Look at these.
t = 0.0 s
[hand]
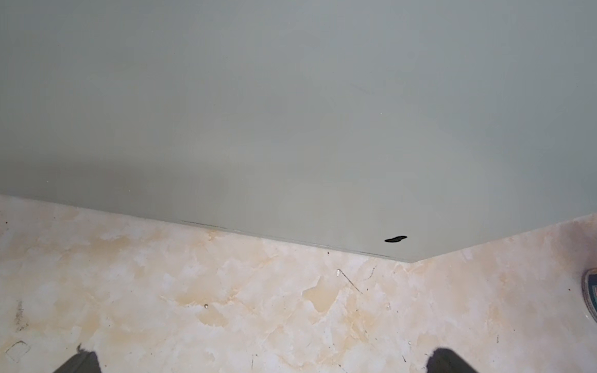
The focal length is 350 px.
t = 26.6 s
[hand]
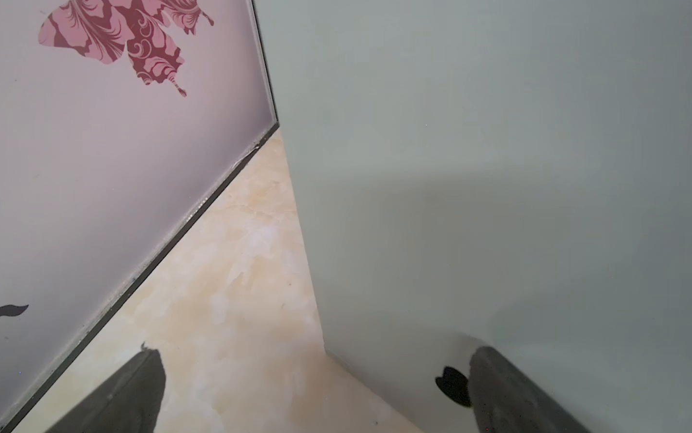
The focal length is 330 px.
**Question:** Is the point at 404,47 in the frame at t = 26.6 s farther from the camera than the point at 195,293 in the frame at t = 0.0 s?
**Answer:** No

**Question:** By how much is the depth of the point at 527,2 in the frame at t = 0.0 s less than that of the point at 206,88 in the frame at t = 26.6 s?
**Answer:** 257 mm

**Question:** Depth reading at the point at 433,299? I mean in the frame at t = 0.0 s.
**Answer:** ~416 mm

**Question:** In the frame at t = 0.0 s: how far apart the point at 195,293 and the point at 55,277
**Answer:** ~115 mm

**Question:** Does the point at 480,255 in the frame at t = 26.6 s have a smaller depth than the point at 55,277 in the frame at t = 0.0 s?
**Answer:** Yes

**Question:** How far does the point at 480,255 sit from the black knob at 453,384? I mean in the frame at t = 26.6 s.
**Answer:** ~68 mm

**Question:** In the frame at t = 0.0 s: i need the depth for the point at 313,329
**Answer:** ~343 mm

